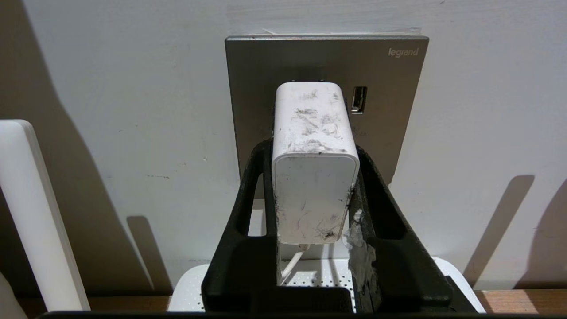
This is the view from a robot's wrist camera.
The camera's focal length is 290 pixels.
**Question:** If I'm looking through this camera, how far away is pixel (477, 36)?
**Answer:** 5.1 in.

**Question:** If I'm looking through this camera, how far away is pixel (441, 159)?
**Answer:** 6.7 in.

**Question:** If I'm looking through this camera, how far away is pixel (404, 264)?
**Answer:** 2.9 in.

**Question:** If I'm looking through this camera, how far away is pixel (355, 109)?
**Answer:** 5.6 in.

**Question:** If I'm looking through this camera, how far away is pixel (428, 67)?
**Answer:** 5.4 in.

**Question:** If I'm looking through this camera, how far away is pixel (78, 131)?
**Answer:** 6.2 in.

